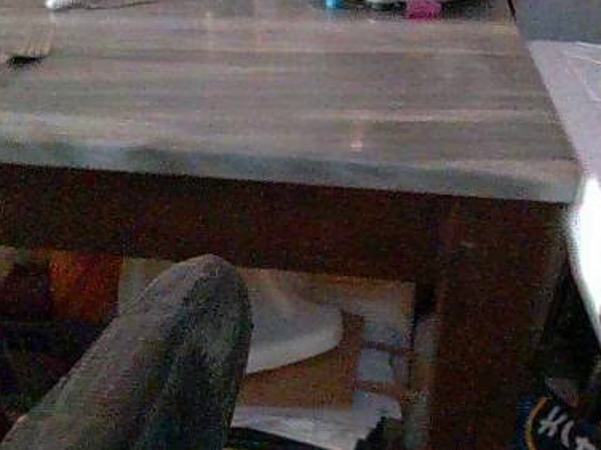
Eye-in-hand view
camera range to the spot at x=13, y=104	42 cm.
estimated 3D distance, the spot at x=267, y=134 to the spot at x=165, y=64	16 cm.
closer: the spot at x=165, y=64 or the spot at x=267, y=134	The spot at x=267, y=134.
